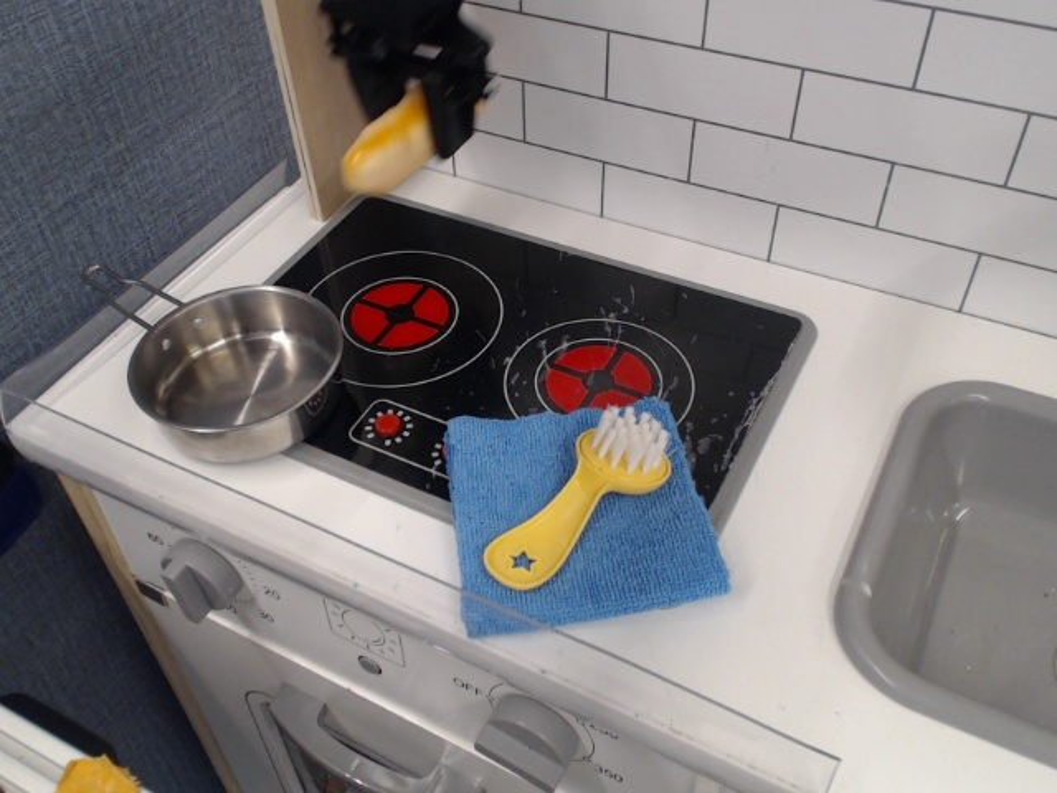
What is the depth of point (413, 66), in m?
0.498
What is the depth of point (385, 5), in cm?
47.1
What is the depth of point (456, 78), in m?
0.485
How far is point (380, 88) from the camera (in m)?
0.524
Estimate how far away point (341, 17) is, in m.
0.501
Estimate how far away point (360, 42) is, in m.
0.508
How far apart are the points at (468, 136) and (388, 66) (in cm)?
5.3
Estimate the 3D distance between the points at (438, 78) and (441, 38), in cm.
1.8
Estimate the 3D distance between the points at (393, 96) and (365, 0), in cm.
6.5
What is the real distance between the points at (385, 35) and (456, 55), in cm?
3.5
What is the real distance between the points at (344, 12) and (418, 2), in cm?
5.1
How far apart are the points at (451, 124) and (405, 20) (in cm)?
5.4
